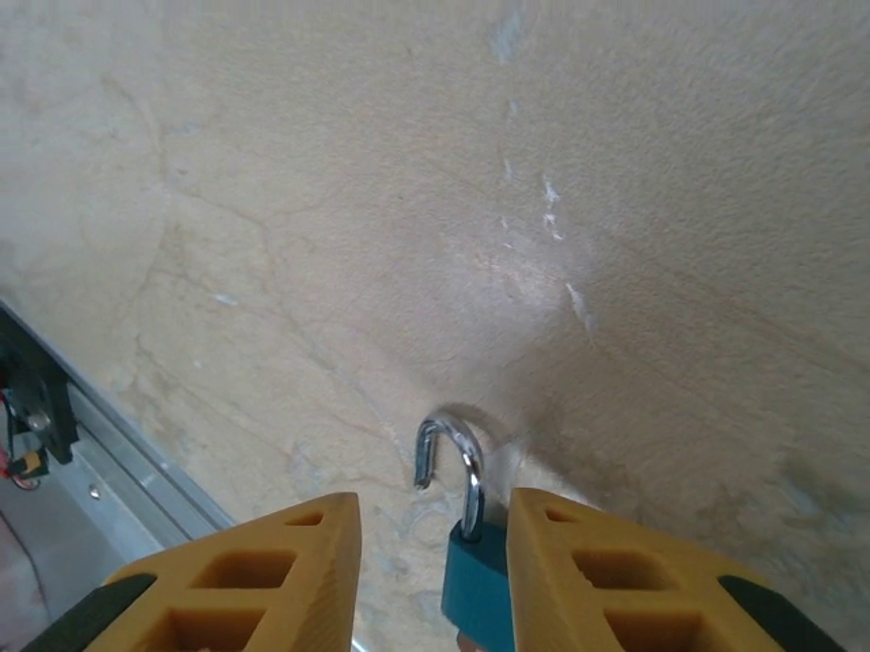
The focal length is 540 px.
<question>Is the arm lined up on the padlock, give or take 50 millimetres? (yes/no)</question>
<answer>yes</answer>
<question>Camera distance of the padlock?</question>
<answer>110 millimetres from the camera.</answer>
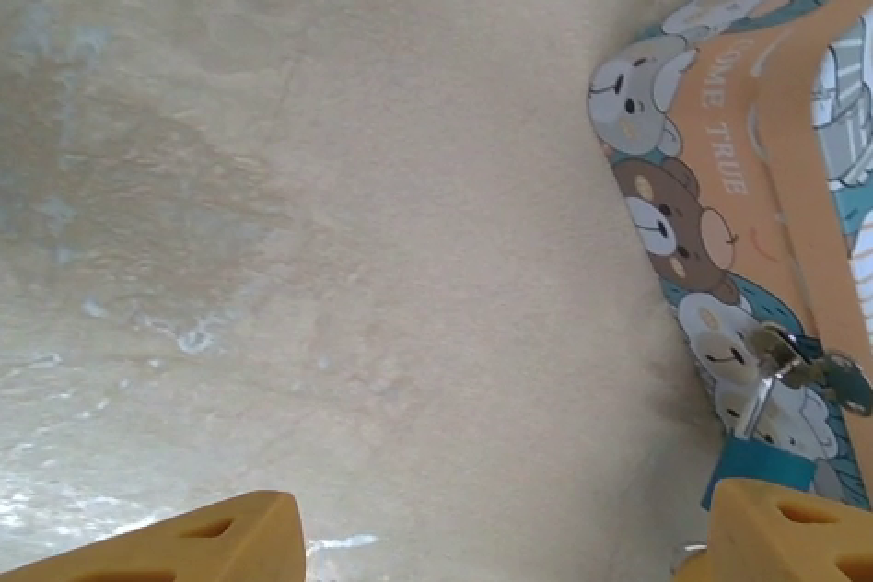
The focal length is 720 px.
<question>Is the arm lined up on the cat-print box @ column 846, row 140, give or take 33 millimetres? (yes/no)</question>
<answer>no</answer>
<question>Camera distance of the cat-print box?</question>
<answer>146 millimetres from the camera.</answer>
